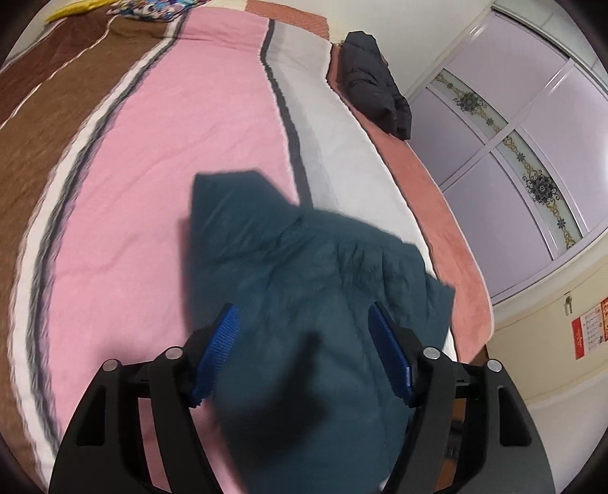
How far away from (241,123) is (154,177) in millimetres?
209

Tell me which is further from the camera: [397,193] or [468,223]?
[468,223]

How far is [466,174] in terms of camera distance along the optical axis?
1.19 m

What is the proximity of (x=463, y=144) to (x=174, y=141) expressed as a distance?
164.2 cm

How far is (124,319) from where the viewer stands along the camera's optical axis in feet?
0.55

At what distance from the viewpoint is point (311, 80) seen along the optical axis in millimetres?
748

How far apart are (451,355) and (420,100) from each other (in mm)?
1829

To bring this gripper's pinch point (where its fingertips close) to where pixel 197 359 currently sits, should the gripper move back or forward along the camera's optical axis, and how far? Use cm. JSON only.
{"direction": "back", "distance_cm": 6.2}

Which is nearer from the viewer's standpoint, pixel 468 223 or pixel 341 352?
pixel 341 352

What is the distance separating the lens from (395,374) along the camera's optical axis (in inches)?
2.88

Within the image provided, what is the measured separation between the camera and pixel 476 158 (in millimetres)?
1119

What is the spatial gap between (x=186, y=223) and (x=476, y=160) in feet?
5.31

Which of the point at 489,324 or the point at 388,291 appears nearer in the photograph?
the point at 388,291

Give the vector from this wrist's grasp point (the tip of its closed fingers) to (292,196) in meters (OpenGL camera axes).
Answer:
(-0.015, 0.116, -0.228)

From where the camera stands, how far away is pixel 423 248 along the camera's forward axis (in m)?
0.49

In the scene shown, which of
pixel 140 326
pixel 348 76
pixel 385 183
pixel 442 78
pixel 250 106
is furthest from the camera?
pixel 442 78

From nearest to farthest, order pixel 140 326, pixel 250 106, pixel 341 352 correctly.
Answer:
pixel 341 352
pixel 140 326
pixel 250 106

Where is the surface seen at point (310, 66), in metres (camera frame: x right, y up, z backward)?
(0.037, 0.811, -0.816)

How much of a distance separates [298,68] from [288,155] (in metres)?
0.70

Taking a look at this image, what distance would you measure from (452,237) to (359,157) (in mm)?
393

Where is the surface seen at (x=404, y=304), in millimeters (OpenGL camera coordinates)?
(85, -47, -179)

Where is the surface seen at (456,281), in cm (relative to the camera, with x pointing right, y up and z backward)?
(40.6, -8.5, -51.9)

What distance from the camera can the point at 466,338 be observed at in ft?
1.46

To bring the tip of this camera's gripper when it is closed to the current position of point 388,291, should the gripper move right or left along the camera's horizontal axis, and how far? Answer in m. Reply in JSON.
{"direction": "right", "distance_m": 0.072}

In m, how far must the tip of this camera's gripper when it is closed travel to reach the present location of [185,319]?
0.14

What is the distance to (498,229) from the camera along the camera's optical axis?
3.393 ft

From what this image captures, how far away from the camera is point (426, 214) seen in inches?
23.28
